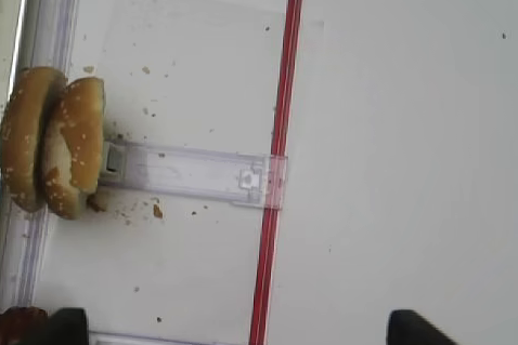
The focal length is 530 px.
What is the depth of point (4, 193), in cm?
37.2
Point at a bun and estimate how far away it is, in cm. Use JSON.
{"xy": [37, 90], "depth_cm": 29.2}
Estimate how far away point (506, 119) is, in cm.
38.3
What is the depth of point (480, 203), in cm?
37.8
